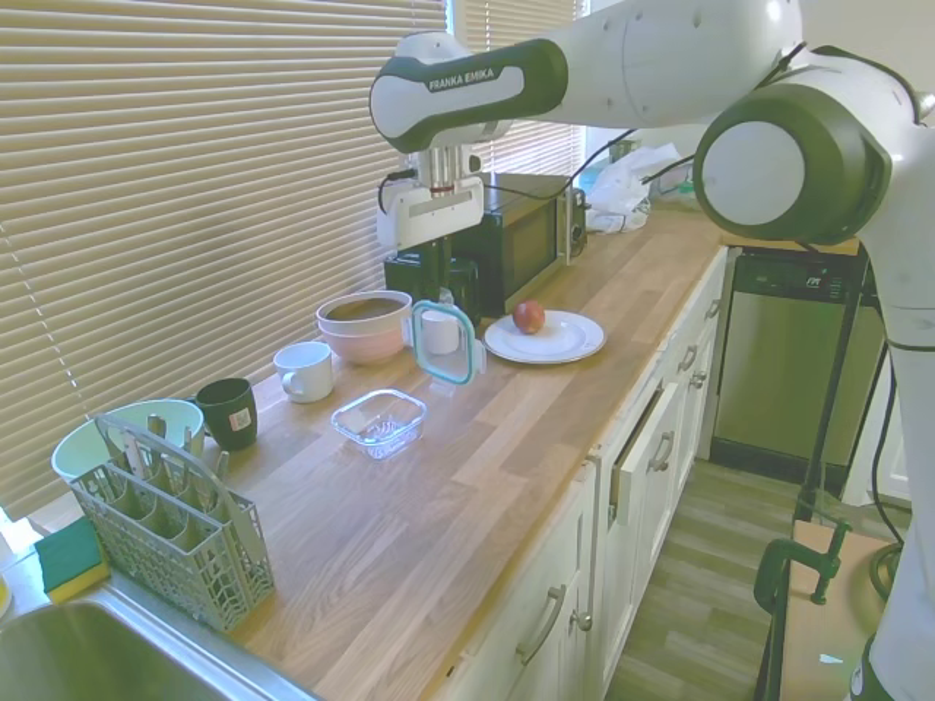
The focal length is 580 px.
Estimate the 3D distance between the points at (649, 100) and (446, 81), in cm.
20.1
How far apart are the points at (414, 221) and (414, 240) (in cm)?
2.5
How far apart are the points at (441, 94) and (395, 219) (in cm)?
19.9
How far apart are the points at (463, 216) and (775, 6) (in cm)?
49.6
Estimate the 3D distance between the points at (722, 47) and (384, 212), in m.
0.438
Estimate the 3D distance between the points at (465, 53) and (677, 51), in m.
0.315
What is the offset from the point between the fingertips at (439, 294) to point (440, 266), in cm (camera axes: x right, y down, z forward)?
0.4, -3.8, -2.9
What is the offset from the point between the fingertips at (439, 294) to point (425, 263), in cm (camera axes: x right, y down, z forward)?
-1.8, -4.2, -3.2
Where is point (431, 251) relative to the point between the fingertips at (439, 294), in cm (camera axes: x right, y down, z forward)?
-0.8, -5.5, -5.2
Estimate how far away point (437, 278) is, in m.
0.847
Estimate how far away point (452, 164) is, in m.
0.764
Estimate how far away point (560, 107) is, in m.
0.521
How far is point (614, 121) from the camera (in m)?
0.528
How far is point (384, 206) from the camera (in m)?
0.740
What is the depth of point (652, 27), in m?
0.454
